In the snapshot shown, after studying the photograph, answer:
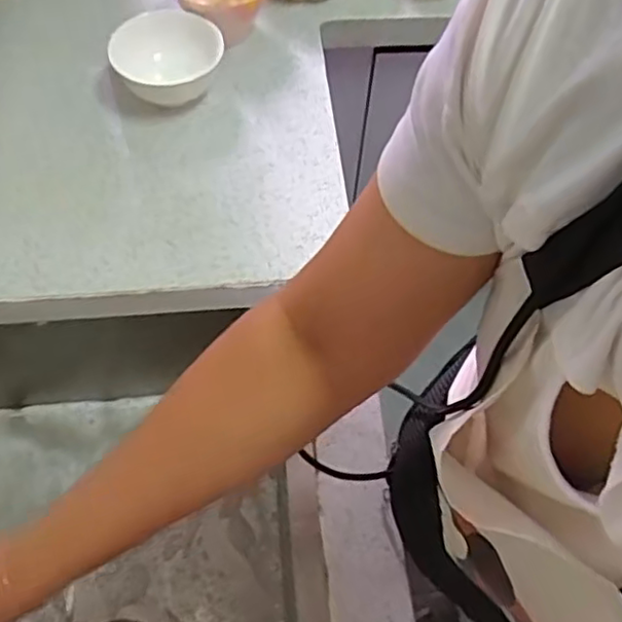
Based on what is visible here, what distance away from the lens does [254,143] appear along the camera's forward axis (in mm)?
771

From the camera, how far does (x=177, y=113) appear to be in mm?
804

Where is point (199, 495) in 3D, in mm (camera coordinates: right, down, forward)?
(-61, 101, 384)

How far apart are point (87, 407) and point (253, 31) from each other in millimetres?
511

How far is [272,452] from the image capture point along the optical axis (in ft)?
1.283

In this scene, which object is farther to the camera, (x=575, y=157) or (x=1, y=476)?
(x=1, y=476)

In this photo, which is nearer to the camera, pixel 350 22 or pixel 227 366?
pixel 227 366

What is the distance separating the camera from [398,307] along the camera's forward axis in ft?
1.179

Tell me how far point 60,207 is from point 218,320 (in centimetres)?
21.8

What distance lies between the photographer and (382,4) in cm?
91.5

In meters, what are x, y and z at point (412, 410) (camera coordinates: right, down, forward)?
(0.082, 0.080, 0.552)

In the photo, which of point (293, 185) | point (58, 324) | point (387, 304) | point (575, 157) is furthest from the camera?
point (293, 185)

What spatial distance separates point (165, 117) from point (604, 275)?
2.198 feet

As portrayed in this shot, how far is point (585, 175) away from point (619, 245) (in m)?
0.026

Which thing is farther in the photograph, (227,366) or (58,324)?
(58,324)

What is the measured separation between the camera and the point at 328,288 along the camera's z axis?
37.1 cm

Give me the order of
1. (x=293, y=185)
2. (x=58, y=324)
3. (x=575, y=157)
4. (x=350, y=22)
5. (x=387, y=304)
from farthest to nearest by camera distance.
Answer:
(x=350, y=22)
(x=293, y=185)
(x=58, y=324)
(x=387, y=304)
(x=575, y=157)

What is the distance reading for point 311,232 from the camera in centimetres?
72.0

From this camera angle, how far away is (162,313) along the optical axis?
2.208 feet

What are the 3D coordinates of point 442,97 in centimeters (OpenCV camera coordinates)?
(5.3, -8.6, 26.8)

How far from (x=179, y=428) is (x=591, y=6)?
0.904ft

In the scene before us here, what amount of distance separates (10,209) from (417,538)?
52.2 centimetres

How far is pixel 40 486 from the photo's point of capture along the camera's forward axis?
2.542 ft
